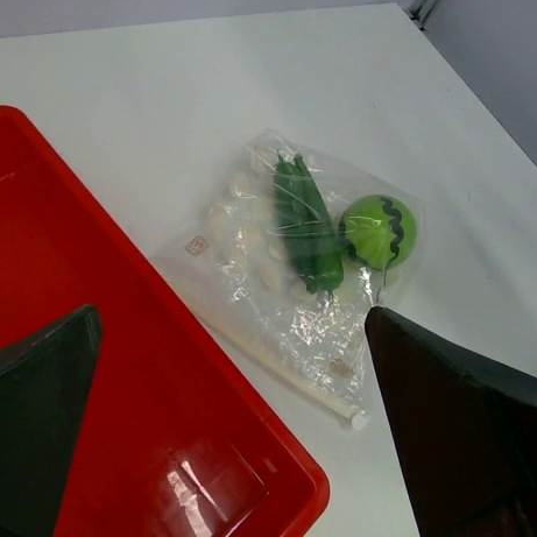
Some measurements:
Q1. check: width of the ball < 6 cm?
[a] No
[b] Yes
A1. [a] No

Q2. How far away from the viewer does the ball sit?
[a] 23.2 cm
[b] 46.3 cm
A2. [b] 46.3 cm

